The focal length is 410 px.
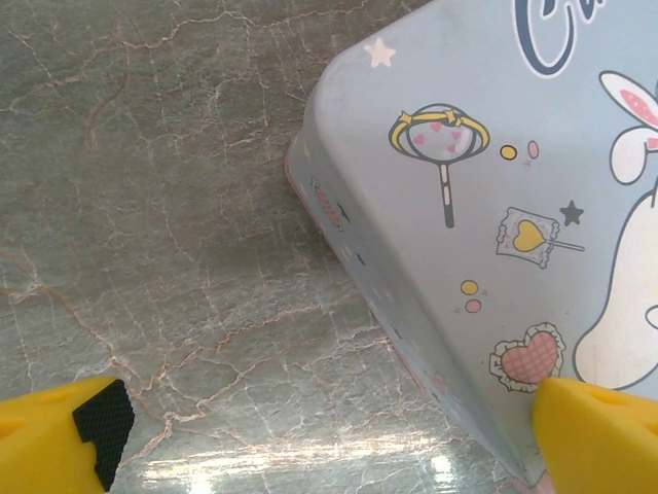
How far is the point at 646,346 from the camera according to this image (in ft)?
0.320

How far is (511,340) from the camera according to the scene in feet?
0.295

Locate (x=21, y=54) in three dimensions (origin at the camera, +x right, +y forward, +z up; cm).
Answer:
(-10.0, 13.3, 6.4)

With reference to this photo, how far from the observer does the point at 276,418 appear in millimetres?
156

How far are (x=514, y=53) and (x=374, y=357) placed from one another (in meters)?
0.117

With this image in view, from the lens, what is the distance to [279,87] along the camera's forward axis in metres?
0.151

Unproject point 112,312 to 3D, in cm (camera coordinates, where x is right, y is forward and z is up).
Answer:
(-7.5, 14.2, -2.3)

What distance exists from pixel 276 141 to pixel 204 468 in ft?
0.412

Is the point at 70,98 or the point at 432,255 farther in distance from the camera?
the point at 70,98

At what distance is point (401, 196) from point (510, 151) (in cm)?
2.7

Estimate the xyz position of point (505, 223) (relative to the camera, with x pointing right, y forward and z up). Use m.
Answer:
(0.040, 0.088, 0.005)

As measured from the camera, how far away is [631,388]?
97mm

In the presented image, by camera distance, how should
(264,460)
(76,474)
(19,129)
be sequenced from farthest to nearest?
(264,460) → (19,129) → (76,474)

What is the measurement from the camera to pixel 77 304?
5.49 inches

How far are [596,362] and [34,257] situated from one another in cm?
17.0

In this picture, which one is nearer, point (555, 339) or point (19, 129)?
point (555, 339)

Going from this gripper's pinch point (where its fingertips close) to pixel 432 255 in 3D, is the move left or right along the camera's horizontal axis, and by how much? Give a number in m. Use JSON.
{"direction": "right", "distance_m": 0.022}

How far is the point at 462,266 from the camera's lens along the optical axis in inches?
3.40

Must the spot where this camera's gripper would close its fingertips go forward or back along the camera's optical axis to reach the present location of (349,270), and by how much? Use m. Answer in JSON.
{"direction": "forward", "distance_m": 0.059}

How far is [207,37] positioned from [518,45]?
107mm

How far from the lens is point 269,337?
15.4cm

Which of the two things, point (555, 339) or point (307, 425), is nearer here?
point (555, 339)

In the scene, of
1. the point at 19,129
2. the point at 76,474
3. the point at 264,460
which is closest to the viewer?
the point at 76,474

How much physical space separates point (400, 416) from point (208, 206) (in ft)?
0.373

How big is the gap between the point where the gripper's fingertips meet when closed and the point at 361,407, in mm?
76

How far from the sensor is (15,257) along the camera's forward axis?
135 millimetres

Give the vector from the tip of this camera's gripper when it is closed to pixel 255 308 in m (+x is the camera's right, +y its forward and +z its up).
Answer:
(-0.027, 0.059, 0.012)
